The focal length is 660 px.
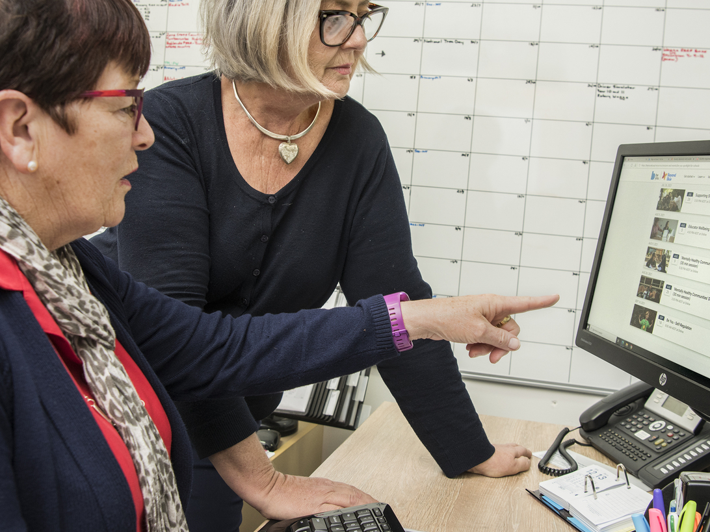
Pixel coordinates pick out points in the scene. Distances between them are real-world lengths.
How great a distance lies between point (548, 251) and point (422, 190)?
40 centimetres

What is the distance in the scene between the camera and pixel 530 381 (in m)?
1.92

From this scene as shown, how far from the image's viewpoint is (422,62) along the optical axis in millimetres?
1923

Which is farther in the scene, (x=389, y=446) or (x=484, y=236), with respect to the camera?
(x=484, y=236)

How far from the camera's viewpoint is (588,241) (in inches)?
73.0

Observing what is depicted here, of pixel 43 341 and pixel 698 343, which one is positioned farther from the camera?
pixel 698 343

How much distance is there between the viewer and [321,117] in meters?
1.18

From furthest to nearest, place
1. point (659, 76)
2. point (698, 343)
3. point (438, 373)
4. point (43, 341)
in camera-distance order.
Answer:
point (659, 76) > point (438, 373) > point (698, 343) > point (43, 341)

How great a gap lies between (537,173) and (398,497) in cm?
115

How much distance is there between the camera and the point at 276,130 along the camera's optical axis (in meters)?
1.14

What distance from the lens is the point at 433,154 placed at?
6.34ft

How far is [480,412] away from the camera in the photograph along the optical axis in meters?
1.97

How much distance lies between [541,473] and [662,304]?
34 cm

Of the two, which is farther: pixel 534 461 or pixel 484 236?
pixel 484 236

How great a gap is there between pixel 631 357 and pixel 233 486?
0.67 metres

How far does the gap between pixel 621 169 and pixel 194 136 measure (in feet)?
2.48

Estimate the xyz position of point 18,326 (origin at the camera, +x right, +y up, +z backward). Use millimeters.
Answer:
(-294, -53, -582)

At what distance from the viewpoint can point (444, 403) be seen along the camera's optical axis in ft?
3.61

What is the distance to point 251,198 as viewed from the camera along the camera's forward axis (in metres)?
1.09

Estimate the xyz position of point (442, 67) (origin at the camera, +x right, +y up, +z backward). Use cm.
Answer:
(25, 58, -191)

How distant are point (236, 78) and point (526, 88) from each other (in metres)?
1.02

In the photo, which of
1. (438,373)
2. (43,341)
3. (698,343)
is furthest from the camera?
(438,373)

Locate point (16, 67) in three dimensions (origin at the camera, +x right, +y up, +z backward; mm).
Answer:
(-296, 174, -576)
